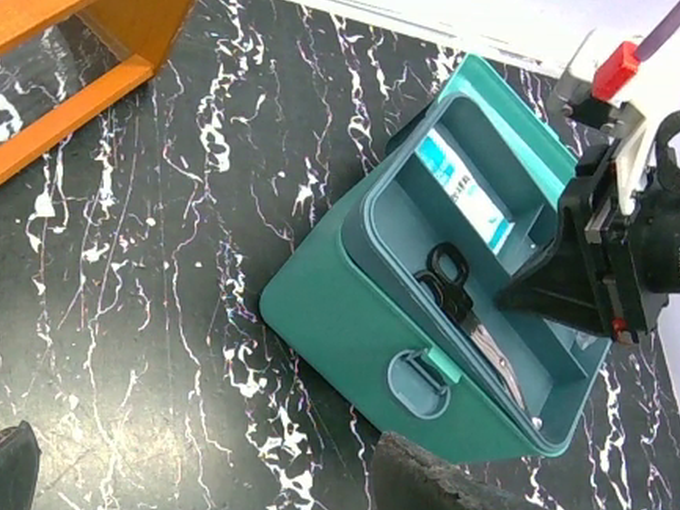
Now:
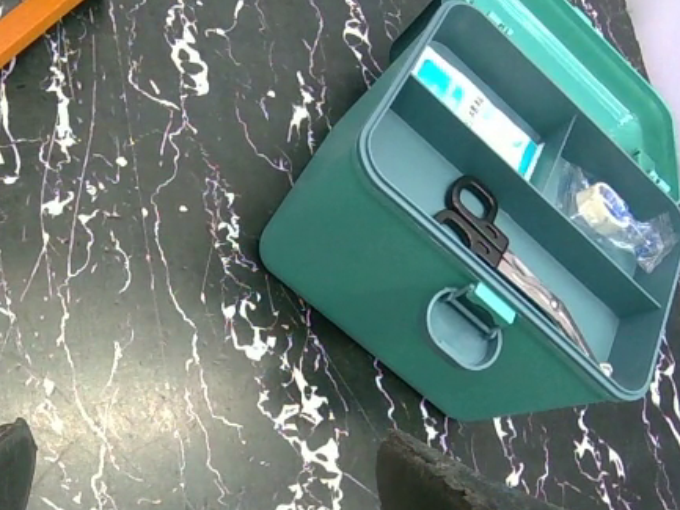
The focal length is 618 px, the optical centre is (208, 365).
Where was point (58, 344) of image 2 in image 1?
[85, 367]
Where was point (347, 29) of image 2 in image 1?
[352, 124]
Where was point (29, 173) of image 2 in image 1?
[74, 225]
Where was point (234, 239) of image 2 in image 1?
[239, 293]
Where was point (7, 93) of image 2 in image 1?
[63, 159]
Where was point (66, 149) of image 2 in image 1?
[106, 208]
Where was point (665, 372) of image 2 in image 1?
[614, 443]
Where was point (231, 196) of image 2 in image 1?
[240, 258]
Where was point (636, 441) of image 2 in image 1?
[584, 502]
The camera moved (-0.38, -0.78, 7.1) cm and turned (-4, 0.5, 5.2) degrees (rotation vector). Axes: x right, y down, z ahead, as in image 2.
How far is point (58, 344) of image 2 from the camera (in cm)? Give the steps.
Match in image 1: (85, 367)
Lens distortion: small
Corrected for the turn = (85, 367) rotated by (4, -0.5, -5.2) degrees = (78, 335)
Shift in x = 78 - 58 = 20 px
Pixels from centre = 78 - 208 = -130 px
Depth = (focal length * move right - pixels from centre * move ahead) / shift = (618 * (-0.38) - (-130) * 7.1) / 20 = (-234.84 - (-923)) / 20 = 688.16 / 20 = 34.4 cm
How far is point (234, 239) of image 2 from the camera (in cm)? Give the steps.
Match in image 1: (239, 293)
Lens distortion: small
Corrected for the turn = (239, 293) rotated by (4, -0.5, -5.2) degrees = (225, 247)
Shift in x = 225 - 234 = -9 px, too small to triangulate
Depth by eye: about 40.9 cm
